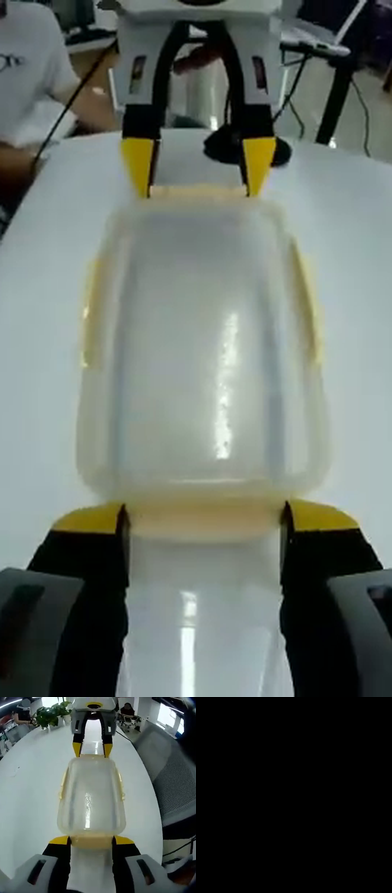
Could you check which is nearer to the camera, pixel 55,727 or pixel 147,843?
pixel 147,843
Which is nearer in depth, pixel 24,770 or pixel 26,823?
pixel 26,823
Report the depth value at pixel 50,824. In cm, please. Number only.
18
How far back from the lens is pixel 61,792? In cm, please. Number only.
16
What's the distance between pixel 55,727 and pixel 61,792? In cm, please. Number only.
81
